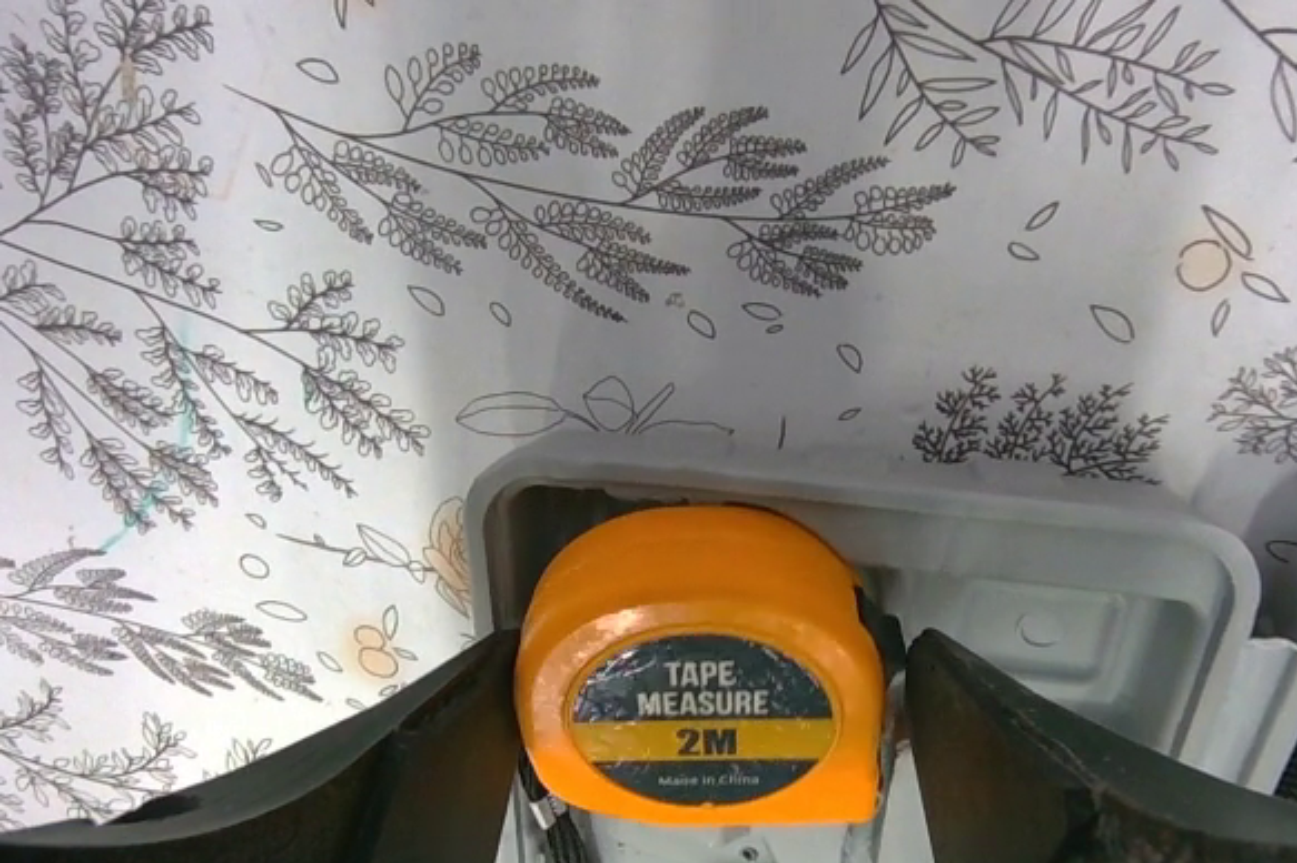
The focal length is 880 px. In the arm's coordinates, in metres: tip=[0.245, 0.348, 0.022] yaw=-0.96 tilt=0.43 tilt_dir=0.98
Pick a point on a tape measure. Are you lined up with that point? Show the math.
Tape measure: at (699, 677)
Where the gripper would land: (715, 652)
Offset right in the image ≈ 0.001 m
Offset up in the image ≈ 0.009 m (as if seen from straight overhead; perspective puts the point's pixel below the landing spot)
Image right, in the arm's axes = (cos(yaw), sin(yaw)) = (cos(-0.96), sin(-0.96)) = (0.574, -0.819)
Image up, in the arm's axes = (-sin(yaw), cos(yaw)) = (0.819, 0.574)
Move = offset right * image right + offset up * image up = 0.001 * (0.574, -0.819) + 0.009 * (0.819, 0.574) = (0.008, 0.004) m
Target = tip + move = (0.245, 0.348) + (0.008, 0.004) = (0.253, 0.352) m
Length of the move = sqrt(0.008^2 + 0.004^2) = 0.009 m
Lined up (within 0.02 m)? 0.009 < 0.02, so yes
